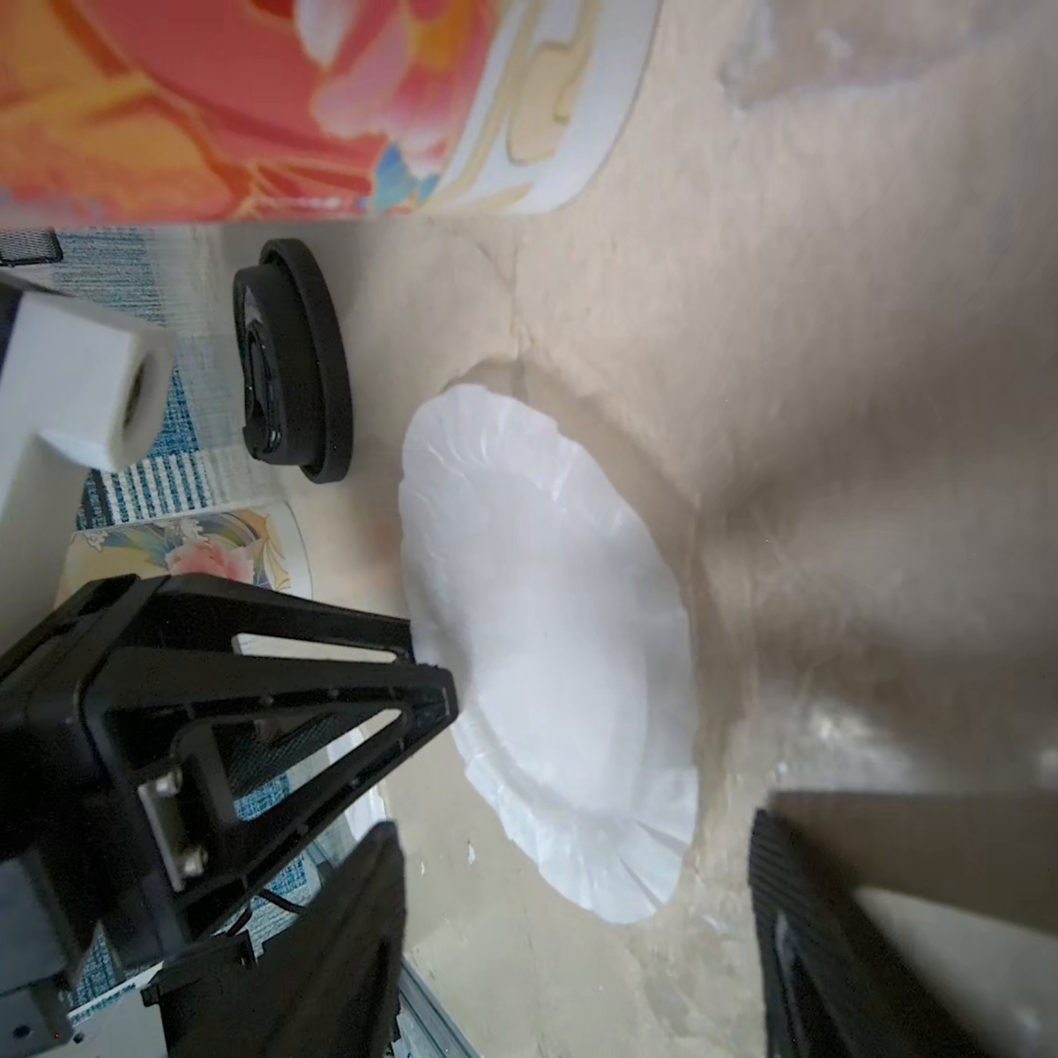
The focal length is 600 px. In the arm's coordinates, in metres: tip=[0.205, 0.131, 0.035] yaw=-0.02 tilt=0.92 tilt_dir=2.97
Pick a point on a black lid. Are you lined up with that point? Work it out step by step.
Black lid: pixel (293, 359)
Going straight down, the gripper lands at: (694, 788)
Offset right in the image ~ -0.184 m
Offset up in the image ~ 0.058 m
Image right, in the arm's axes = (cos(yaw), sin(yaw)) = (cos(-0.02), sin(-0.02)) = (1.000, -0.020)
Image up, in the arm's axes = (-sin(yaw), cos(yaw)) = (0.020, 1.000)
Move = offset right * image right + offset up * image up = -0.184 * (1.000, -0.020) + 0.058 * (0.020, 1.000) = (-0.183, 0.062) m
Goal = tip + move = (0.205, 0.131) + (-0.183, 0.062) = (0.022, 0.193) m
Distance to move = sqrt((-0.183)**2 + 0.062**2) = 0.193 m
Lined up (within 0.02 m)? 0.193 >= 0.02, so no
